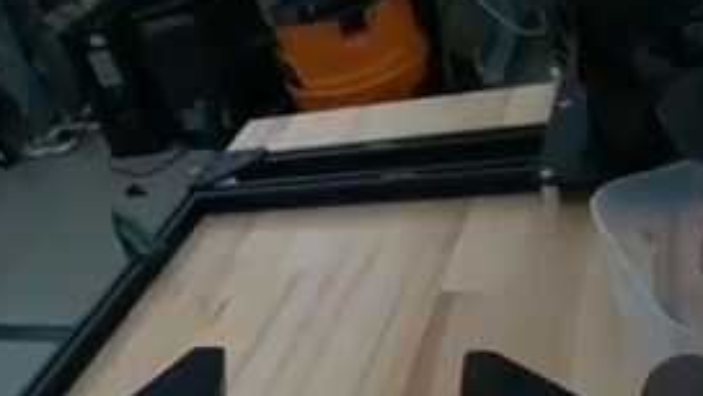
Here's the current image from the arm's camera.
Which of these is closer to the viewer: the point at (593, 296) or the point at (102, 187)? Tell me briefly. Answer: It's the point at (593, 296).
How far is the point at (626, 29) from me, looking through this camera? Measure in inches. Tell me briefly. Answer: Its depth is about 20.9 in.
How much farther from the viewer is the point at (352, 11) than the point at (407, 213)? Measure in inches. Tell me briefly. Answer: Depth difference is 75.8 in.
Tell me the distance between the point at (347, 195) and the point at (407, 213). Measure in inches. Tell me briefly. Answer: roughly 2.4 in
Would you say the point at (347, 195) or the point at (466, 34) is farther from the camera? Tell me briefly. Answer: Farther: the point at (466, 34)
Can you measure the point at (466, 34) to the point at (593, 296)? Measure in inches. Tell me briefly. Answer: About 101.4 in, straight-line.
